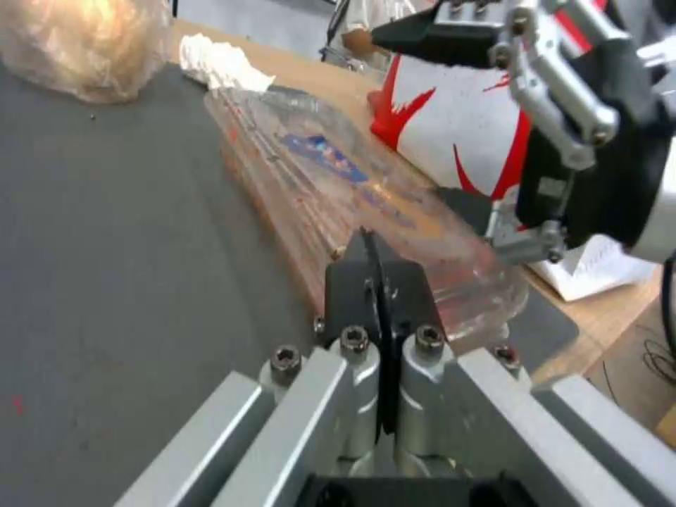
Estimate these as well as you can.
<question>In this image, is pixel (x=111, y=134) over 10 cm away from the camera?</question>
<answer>yes</answer>
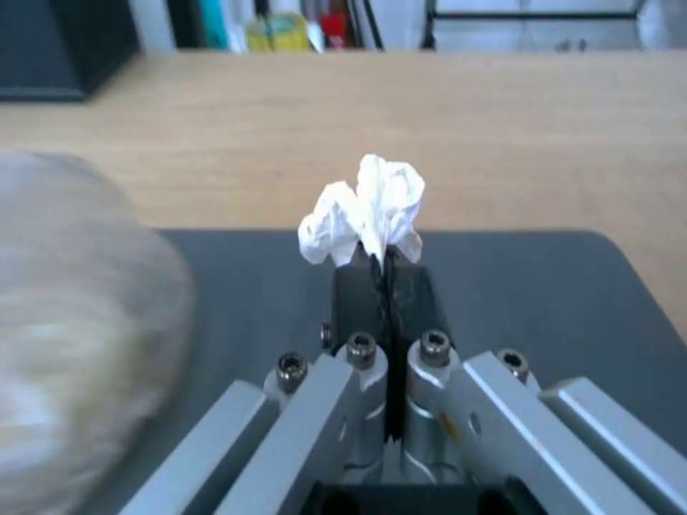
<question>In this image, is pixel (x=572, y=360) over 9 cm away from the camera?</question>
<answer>yes</answer>
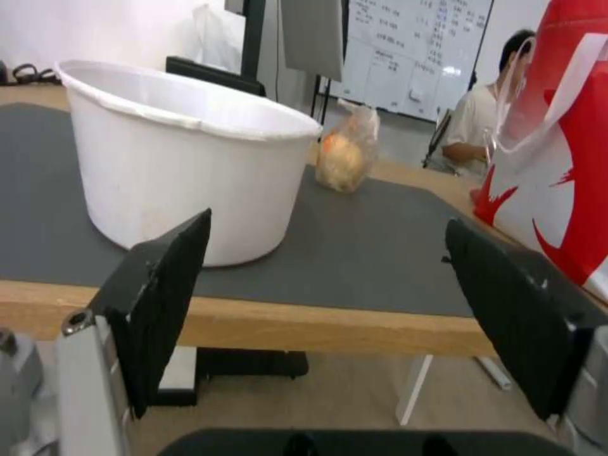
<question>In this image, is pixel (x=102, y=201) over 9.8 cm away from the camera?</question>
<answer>yes</answer>
